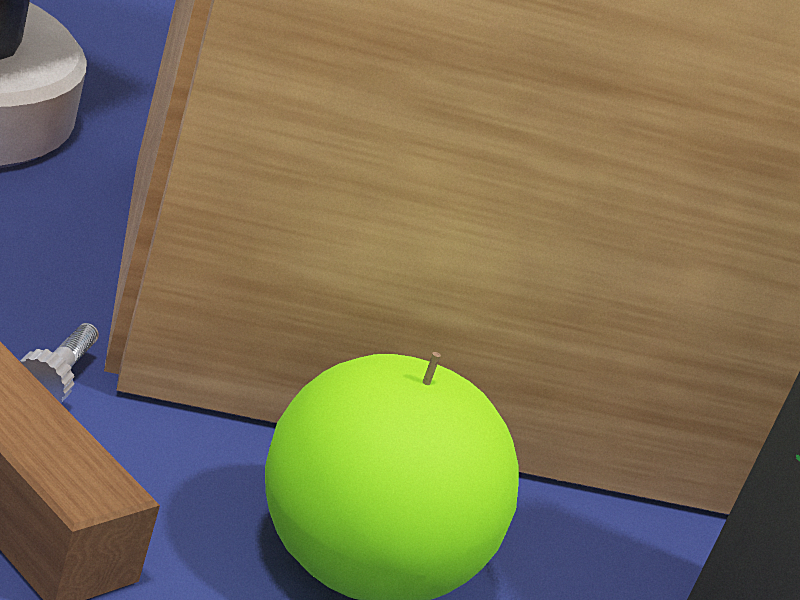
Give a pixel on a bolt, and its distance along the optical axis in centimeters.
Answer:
(60, 361), 51.5 centimeters

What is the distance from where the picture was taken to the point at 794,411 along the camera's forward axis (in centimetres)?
49.0

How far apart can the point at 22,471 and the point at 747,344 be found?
0.820ft

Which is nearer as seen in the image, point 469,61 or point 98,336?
point 469,61

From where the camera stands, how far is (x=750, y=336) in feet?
1.792

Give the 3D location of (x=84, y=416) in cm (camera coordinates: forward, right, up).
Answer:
(52.5, -10.4, -3.8)

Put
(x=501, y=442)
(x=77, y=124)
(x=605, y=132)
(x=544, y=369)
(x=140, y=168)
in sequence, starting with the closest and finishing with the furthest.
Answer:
(x=501, y=442) → (x=605, y=132) → (x=544, y=369) → (x=140, y=168) → (x=77, y=124)

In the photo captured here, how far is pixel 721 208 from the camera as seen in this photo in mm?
520

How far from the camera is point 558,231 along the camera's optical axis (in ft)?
1.705

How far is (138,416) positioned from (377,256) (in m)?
0.097

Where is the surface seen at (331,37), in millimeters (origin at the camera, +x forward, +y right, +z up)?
(480, -21, 79)

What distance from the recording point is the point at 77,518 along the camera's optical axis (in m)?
0.430

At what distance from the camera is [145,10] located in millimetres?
855

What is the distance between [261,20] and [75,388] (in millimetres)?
146

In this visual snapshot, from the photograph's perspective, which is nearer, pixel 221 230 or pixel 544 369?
pixel 221 230

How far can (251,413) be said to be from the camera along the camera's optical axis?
54.7 centimetres

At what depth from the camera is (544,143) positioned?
0.503m

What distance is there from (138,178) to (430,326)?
6.36 inches
